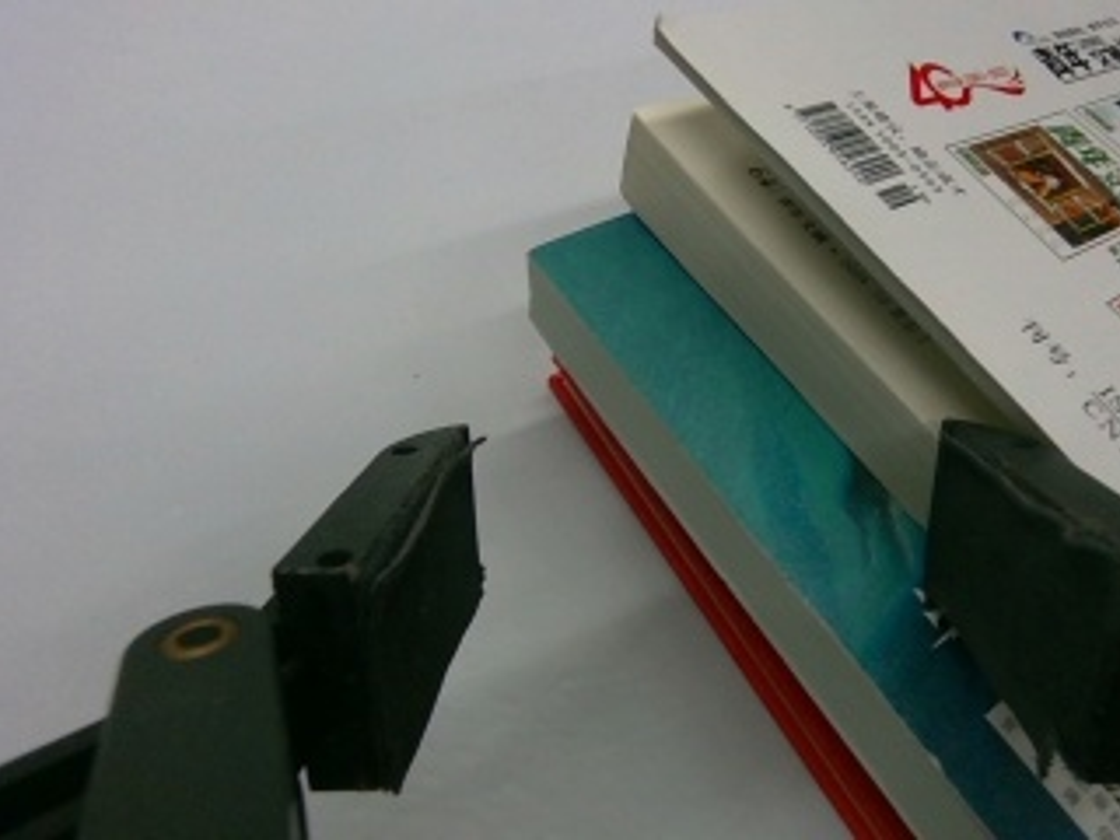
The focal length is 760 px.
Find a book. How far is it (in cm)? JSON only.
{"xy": [803, 533], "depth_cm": 10.7}
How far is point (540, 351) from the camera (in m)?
0.179
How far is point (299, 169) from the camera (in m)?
0.206
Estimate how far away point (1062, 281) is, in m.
0.098
